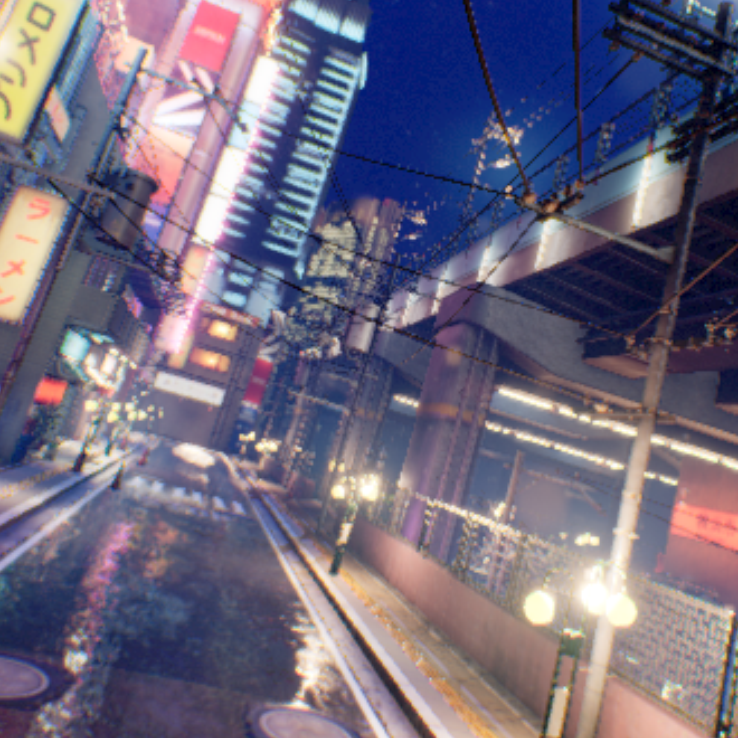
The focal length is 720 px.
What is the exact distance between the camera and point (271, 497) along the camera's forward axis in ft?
108

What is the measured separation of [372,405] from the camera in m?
37.3

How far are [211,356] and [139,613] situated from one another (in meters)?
59.5

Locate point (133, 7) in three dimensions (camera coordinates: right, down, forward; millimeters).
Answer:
(-14697, -22772, 43660)

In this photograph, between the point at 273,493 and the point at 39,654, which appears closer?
the point at 39,654

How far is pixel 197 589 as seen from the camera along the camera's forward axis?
13383 mm

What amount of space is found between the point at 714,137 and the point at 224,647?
9.58 metres

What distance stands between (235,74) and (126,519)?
34989mm

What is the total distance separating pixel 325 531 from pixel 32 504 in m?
11.6

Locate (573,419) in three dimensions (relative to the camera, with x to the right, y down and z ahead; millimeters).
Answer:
(11338, 2580, 39159)

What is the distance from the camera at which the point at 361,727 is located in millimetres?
8861

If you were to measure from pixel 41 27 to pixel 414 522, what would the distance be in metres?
17.3

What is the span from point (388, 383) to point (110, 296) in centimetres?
1791

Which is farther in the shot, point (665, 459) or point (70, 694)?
point (665, 459)

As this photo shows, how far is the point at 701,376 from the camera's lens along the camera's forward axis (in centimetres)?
2506

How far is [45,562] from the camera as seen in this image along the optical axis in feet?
40.7

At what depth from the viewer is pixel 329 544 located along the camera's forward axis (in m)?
22.5

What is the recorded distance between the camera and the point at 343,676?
34.9ft

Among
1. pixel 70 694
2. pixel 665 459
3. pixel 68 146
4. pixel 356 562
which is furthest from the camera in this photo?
pixel 665 459

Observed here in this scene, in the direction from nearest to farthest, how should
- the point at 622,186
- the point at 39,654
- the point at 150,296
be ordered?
the point at 39,654 → the point at 622,186 → the point at 150,296

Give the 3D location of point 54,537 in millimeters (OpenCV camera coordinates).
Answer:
(-5859, 3069, 14352)

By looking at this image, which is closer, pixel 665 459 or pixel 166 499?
pixel 166 499

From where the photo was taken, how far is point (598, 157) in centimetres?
1856
